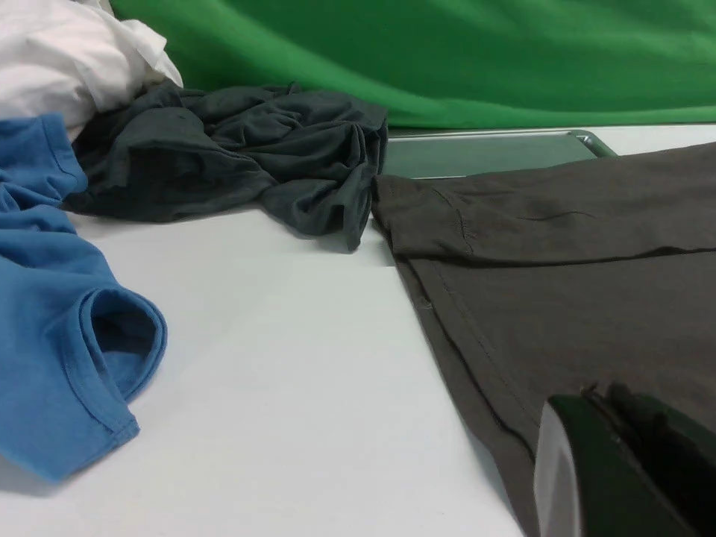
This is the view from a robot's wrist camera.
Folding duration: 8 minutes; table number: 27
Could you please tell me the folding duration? 8 minutes
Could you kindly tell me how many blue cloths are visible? There is one blue cloth visible.
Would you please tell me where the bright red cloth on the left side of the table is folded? The cloth on the left side of the table is blue, not bright red.
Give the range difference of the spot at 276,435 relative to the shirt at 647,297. about -4.0 in
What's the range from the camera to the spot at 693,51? about 25.7 in
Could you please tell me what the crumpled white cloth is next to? The crumpled white cloth is next to a crumpled dark cloth and a blue cloth.
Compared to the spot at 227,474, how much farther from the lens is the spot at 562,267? about 5.9 in
